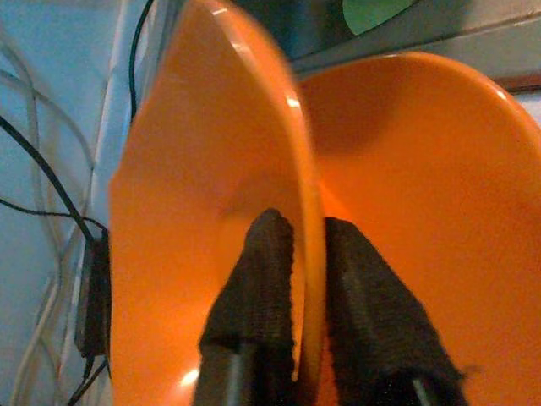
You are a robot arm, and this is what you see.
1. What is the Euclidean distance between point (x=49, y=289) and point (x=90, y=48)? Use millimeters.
From point (x=49, y=289) to point (x=90, y=48) it is 295 millimeters.
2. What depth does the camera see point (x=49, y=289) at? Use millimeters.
In camera coordinates, point (x=49, y=289) has a depth of 418 millimeters.
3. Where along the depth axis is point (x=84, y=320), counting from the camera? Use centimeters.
The range from the camera to point (x=84, y=320) is 39.0 centimeters.
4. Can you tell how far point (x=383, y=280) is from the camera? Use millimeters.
Point (x=383, y=280) appears at a camera distance of 65 millimeters.
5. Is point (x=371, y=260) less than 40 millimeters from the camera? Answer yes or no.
no
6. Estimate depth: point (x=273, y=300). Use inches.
Point (x=273, y=300) has a depth from the camera of 2.5 inches.
